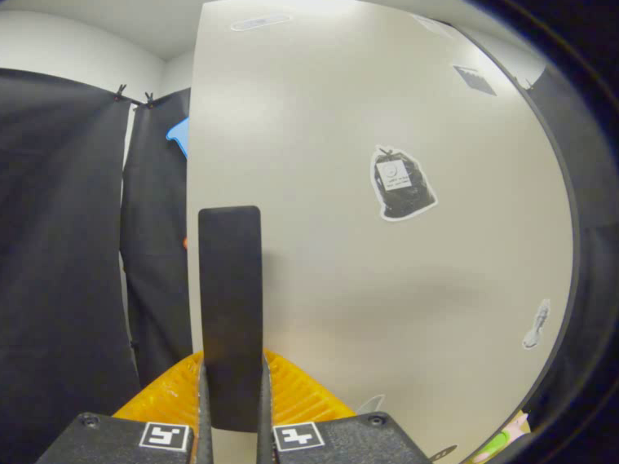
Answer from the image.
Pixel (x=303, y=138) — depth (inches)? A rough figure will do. Estimated at 7 in.
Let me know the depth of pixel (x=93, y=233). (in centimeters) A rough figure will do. Somewhere near 58 cm.
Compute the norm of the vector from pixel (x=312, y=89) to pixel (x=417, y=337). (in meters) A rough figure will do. They're about 0.23 m apart.
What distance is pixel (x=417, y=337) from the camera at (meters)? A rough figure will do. I'd estimate 0.16 m.
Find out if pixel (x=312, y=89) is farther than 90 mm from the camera Yes.
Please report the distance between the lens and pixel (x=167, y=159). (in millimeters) 773 mm or so.
